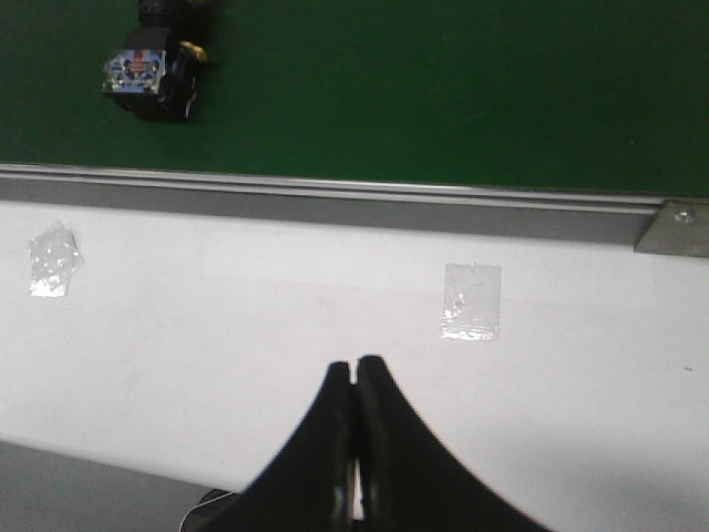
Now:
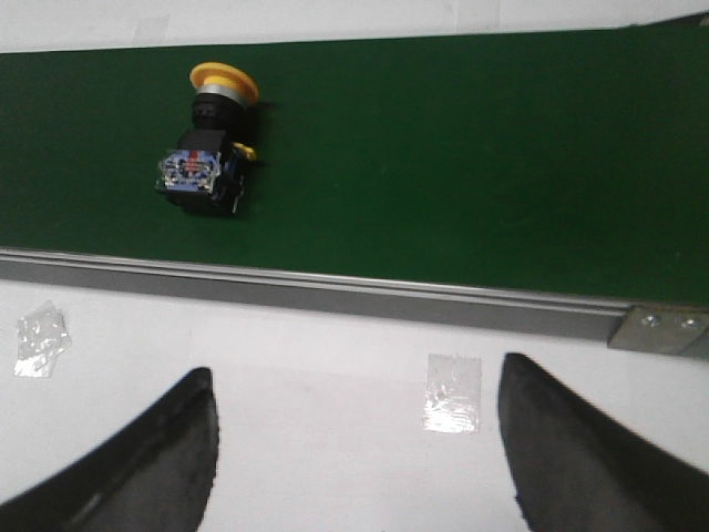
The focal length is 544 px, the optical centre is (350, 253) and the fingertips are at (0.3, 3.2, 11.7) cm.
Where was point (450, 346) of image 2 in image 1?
[467, 255]
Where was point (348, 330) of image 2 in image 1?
[361, 242]
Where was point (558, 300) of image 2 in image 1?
[585, 199]
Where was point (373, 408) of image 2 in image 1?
[390, 318]
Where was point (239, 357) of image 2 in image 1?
[253, 272]
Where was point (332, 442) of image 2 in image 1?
[350, 352]
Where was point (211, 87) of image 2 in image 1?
out of view
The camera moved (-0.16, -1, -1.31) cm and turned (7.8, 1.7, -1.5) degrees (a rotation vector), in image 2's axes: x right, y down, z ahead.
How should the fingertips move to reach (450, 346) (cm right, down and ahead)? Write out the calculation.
In image 1: (467, 255)
Lens distortion: small, but the point shifts too little to triangulate reliably
Estimated depth ≈ 32.3 cm
Right of the camera = (x - centre x) * depth / focal length = (450 - 350) * 32.3 / 544 = 5.9 cm
Down from the camera = (y - centre y) * depth / focal length = (346 - 253) * 32.3 / 544 = 5.5 cm
From the fingertips = (right, down, depth) - fingertips = (5.9, 5.5, 32.3) - (0.3, 3.2, 11.7) = (5.6, 2.3, 20.6) cm
Would the fingertips close on that exact spot? no
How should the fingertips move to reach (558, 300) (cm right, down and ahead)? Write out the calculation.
In image 1: (585, 199)
Lens distortion: small
Without the rotation = (585, 199) rotated by (-7.8, -1.7, 1.5) degrees = (566, 279)
Disparity in y = 279 - 300 = -21 px
Pixels from centre = 279 - 253 = 26 px
Depth = (focal length * move down - pixels from centre * move ahead) / disparity = (544 * (-1) - 26 * (-1.31)) / (-21) = (-544 - (-34.06)) / (-21) = -509.94 / (-21) = 24.3 cm
Right of the camera = (x - centre x) * depth / focal length = (558 - 350) * 24.3 / 544 = 9.3 cm
Down from the camera = (y - centre y) * depth / focal length = (300 - 253) * 24.3 / 544 = 2.1 cm
From the fingertips = (right, down, depth) - fingertips = (9.3, 2.1, 24.3) - (0.3, 3.2, 11.7) = (9.0, -1.1, 12.6) cm
Would the fingertips close on that exact spot? no
